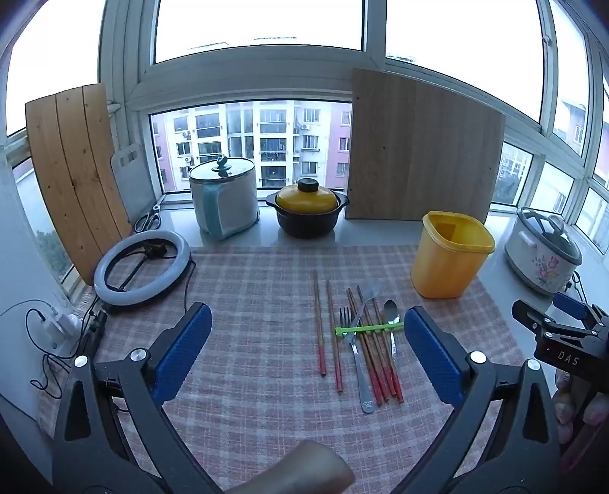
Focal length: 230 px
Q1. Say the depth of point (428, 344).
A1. 3.3 in

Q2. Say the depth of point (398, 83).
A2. 18.4 in

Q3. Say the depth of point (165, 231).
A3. 20.1 in

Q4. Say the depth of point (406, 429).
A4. 8.4 in

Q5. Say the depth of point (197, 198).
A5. 19.5 in

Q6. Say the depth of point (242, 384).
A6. 10.7 in

